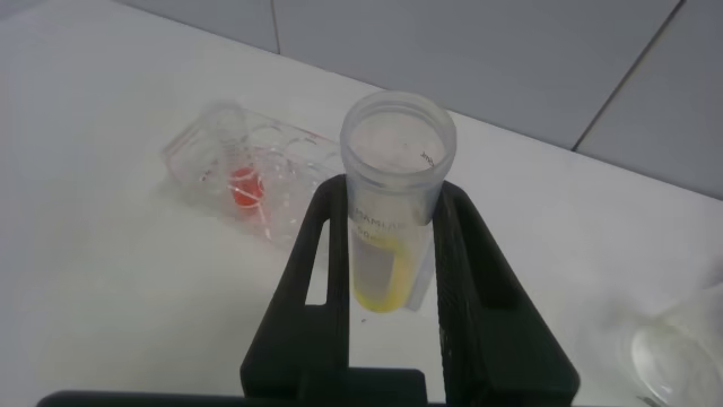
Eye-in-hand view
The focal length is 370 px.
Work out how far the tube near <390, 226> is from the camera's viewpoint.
11.8cm

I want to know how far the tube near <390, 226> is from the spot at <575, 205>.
33.4cm

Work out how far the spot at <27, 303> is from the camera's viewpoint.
29.6cm

